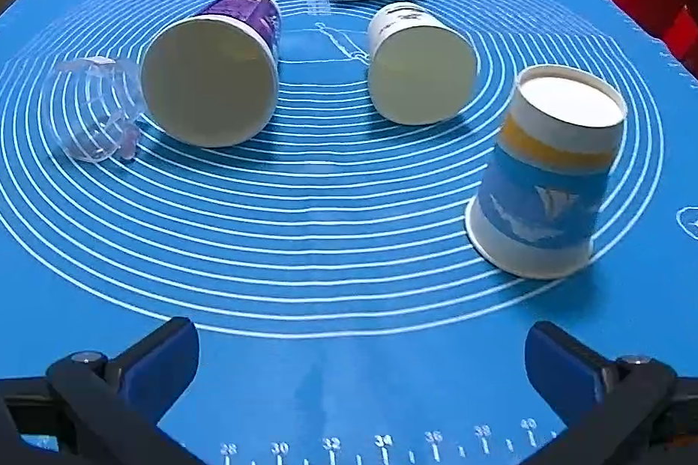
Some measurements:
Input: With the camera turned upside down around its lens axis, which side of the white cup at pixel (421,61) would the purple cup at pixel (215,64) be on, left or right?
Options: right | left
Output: right
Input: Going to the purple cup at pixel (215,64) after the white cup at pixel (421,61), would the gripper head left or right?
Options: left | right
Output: left
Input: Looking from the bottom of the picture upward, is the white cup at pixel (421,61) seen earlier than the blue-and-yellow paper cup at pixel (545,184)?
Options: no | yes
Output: no
